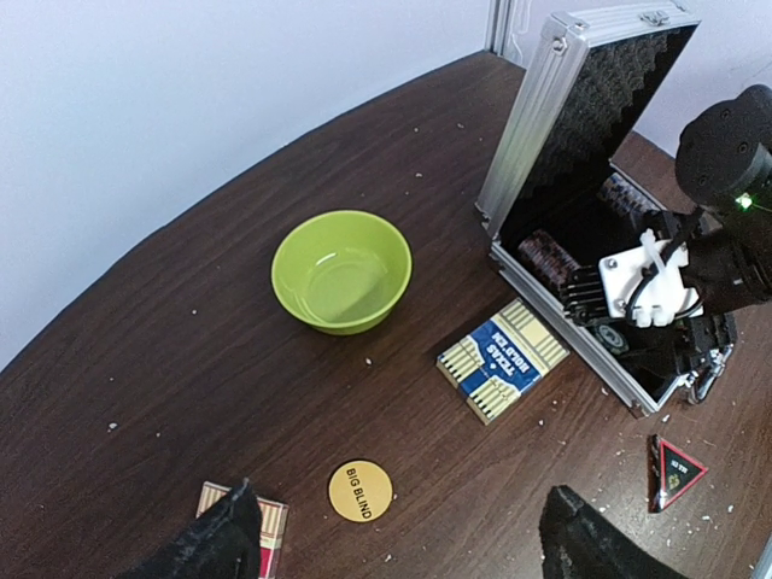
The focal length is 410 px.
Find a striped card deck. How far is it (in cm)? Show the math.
Position in the image: (510, 352)
Edges: (477, 328), (528, 390)
Apparent span = sqrt((528 - 477)^2 + (390 - 328)^2) = 80 px
Physical span ≈ 6.6 cm
Distance = focal length * physical span / apparent span = 410 * 6.6 / 80 = 33.8 cm
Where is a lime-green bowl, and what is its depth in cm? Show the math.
Position in the image: (341, 268)
Edges: (288, 237), (396, 302)
Apparent span = sqrt((396 - 288)^2 + (302 - 237)^2) = 126 px
Physical span ≈ 10.9 cm
Distance = focal length * physical span / apparent span = 410 * 10.9 / 126 = 35.5 cm
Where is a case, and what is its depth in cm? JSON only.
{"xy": [601, 63], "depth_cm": 22.5}
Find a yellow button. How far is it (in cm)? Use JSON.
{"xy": [360, 485], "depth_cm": 28.5}
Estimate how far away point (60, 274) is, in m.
0.349
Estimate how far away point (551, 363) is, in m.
0.311
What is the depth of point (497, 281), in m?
0.373
